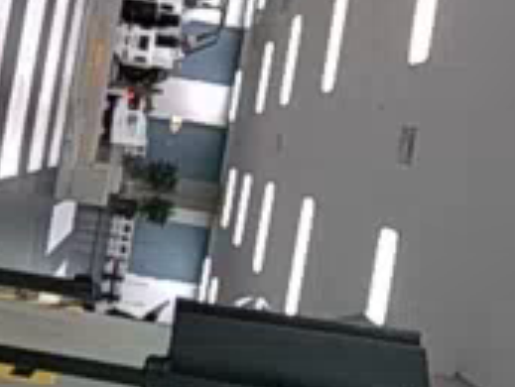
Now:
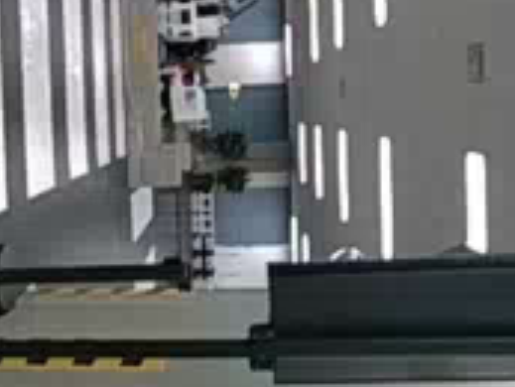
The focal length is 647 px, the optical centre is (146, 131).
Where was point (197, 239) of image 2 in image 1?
[110, 263]
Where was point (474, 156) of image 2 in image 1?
[389, 232]
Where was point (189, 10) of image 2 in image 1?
[148, 37]
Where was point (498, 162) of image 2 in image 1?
[410, 242]
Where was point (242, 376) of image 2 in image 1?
out of view
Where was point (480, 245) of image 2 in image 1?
[379, 317]
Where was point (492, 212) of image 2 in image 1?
[396, 288]
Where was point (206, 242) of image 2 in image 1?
[118, 267]
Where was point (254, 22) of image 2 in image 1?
[208, 62]
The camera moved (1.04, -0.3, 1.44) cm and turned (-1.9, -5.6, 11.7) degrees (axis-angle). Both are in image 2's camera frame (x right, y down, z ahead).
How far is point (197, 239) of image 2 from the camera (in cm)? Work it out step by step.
In image 1: (110, 263)
Lens distortion: small
With the camera's turn undone = (110, 263) rotated by (1.9, 5.6, -11.7) degrees = (198, 239)
Shift in x = 198 - 197 = 1 px, too small to triangulate
Estimated depth ≈ 990.5 cm
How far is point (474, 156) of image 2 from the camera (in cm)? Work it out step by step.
In image 1: (389, 232)
Lens distortion: small
With the camera's turn undone = (389, 232) rotated by (1.9, 5.6, -11.7) degrees = (477, 154)
Shift in x = 477 - 474 = 3 px, too small to triangulate
Estimated depth ≈ 419.3 cm
